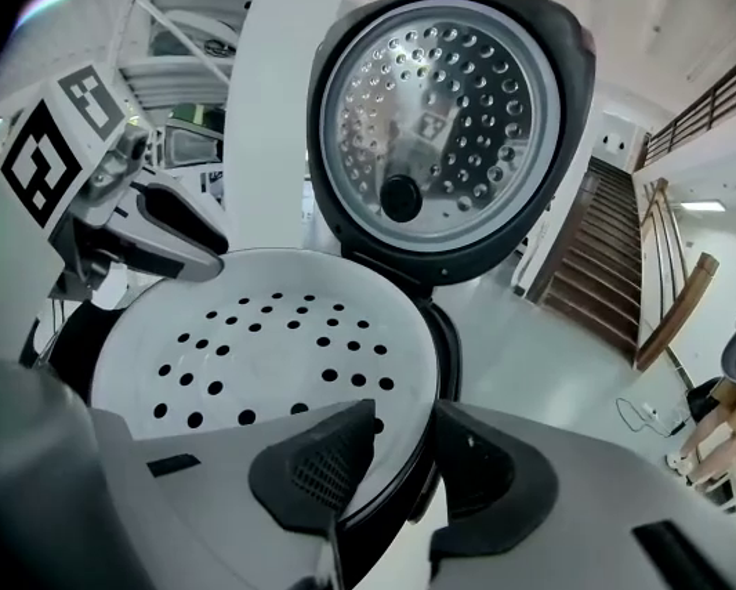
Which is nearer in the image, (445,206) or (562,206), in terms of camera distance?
(445,206)

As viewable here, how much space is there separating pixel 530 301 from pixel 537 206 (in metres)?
2.142

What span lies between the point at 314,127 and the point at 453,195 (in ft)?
0.584

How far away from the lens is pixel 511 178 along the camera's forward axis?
0.387 ft

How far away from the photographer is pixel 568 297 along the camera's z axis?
152.0 cm

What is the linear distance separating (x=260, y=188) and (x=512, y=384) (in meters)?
1.581

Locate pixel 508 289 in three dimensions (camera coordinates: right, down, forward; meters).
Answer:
(1.446, -0.065, 1.847)

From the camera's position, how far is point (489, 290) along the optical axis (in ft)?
5.927

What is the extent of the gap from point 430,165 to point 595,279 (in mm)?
2800

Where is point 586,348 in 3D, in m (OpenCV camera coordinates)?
(1.862, 0.470, 1.175)

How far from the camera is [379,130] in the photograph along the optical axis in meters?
0.171

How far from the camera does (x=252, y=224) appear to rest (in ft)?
2.250

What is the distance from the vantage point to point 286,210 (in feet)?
2.445

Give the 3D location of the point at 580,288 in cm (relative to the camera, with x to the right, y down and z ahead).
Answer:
(221.2, -9.1, 151.0)

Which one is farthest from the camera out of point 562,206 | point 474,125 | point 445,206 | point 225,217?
point 562,206

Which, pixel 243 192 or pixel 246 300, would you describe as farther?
pixel 243 192

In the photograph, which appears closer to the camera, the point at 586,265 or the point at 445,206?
the point at 445,206

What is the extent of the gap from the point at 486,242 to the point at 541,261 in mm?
1991

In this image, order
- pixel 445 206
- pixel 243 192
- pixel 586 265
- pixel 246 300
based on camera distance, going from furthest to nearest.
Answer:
pixel 586 265 → pixel 243 192 → pixel 246 300 → pixel 445 206

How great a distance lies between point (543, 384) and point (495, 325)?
576 mm

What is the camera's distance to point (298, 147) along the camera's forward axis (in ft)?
2.100

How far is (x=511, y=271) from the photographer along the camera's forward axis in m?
2.165

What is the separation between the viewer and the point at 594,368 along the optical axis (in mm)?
1014
